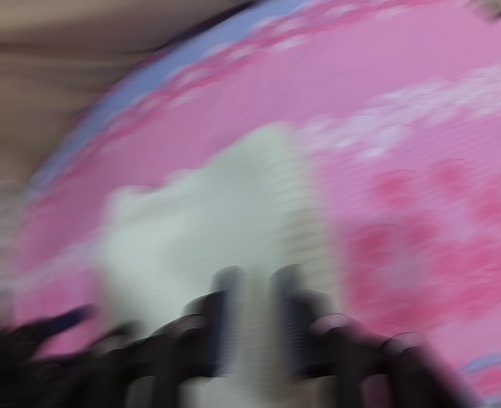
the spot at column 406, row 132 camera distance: 20cm.
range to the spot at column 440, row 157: 18cm.
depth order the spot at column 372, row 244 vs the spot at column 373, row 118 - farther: The spot at column 373, row 118.
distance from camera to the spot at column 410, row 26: 24cm.
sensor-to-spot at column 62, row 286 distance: 38cm.
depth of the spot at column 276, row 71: 31cm.
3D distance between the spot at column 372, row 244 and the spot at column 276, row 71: 26cm.
